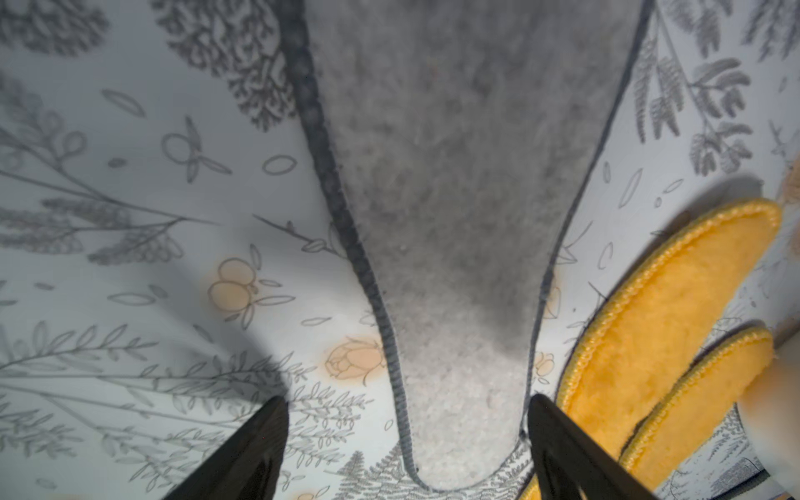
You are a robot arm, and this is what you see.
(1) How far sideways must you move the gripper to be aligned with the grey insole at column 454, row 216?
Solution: right 1.3cm
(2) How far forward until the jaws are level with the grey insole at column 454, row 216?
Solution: 0.9cm
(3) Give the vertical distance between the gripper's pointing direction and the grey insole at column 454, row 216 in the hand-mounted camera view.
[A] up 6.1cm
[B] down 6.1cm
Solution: A
